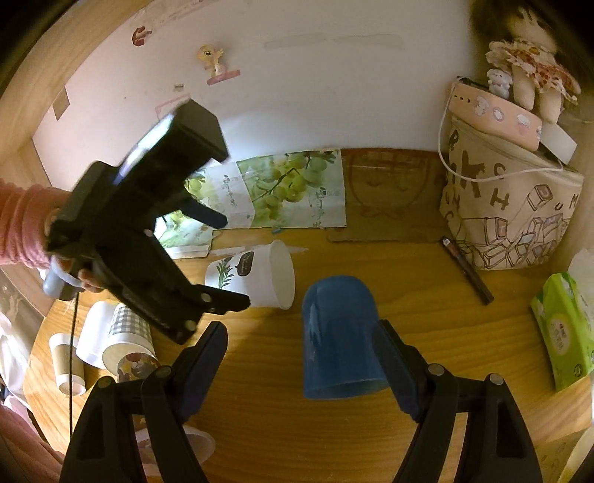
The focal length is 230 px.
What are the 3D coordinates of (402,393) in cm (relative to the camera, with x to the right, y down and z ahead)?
(4.0, 5.1, 7.3)

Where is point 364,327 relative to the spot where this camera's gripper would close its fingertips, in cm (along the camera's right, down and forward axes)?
(4.7, 1.3, 3.4)

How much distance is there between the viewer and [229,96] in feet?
0.79

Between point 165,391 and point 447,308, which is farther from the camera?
point 447,308

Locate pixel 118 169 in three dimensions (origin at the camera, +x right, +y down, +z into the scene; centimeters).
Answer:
(-11.9, -6.1, 10.4)

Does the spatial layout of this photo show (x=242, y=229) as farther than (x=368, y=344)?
Yes

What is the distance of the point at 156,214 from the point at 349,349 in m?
0.15

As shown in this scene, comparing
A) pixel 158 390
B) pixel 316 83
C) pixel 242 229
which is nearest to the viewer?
pixel 158 390

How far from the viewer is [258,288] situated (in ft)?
0.69

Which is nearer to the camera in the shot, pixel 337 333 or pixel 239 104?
pixel 337 333

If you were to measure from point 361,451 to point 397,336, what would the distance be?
0.429ft

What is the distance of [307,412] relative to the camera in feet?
0.56

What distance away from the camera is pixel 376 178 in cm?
31.6

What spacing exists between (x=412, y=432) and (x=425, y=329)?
10.5 cm

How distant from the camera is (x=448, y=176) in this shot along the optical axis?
0.859 ft

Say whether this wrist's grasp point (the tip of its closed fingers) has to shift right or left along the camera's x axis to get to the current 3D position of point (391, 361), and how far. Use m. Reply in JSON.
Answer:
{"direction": "right", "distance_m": 0.038}

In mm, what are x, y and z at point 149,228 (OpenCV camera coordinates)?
(-86, -19, 108)

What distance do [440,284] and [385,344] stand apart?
0.19 metres

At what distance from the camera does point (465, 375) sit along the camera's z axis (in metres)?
0.16

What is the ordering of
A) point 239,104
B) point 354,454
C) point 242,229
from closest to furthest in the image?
point 354,454
point 239,104
point 242,229

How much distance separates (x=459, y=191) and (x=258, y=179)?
0.956 ft

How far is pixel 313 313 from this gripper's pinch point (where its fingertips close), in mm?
62

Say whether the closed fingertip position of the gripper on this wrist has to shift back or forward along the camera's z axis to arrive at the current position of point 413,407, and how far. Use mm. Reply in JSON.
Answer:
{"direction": "back", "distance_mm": 67}

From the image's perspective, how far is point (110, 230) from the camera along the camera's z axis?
0.09 meters

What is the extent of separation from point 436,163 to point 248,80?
0.955ft

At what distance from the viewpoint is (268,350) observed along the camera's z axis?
219mm

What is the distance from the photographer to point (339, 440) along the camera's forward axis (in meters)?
0.15
